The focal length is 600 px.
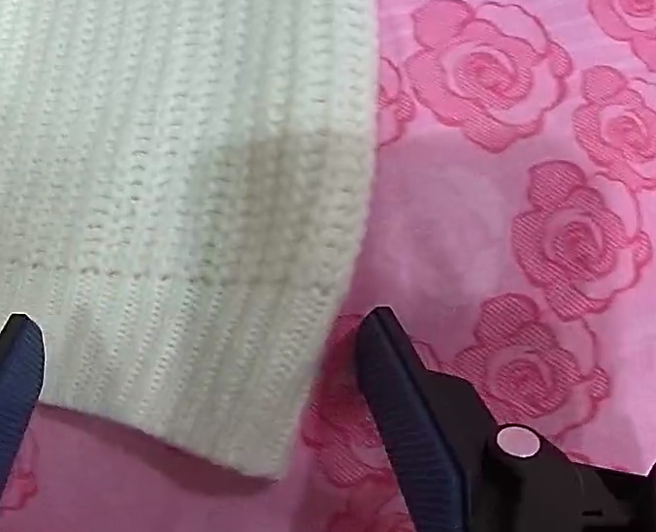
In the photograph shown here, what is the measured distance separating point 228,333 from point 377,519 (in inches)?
1.98

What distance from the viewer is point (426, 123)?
128mm

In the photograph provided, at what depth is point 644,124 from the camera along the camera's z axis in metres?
0.117

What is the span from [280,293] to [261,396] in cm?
2.2

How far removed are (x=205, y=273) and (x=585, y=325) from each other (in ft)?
0.267

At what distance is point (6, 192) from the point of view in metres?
0.144

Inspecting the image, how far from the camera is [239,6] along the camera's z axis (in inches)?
5.41

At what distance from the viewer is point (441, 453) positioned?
0.080 metres

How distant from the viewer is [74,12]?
15.0 cm

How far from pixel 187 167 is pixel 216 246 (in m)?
0.021

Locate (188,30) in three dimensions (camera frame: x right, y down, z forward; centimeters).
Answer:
(-3.4, -5.9, 14.0)

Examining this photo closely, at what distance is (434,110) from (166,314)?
0.244 feet

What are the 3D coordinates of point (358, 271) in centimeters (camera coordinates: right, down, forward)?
(0.6, 0.1, 12.5)

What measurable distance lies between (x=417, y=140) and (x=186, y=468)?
3.40 inches

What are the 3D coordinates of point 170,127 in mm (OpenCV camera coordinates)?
(-37, -33, 136)

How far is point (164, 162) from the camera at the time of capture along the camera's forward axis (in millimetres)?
136

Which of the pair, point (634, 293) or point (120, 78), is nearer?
point (634, 293)

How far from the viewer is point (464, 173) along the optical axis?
0.410 feet

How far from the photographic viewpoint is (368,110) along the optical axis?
0.412 ft

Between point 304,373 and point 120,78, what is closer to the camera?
point 304,373
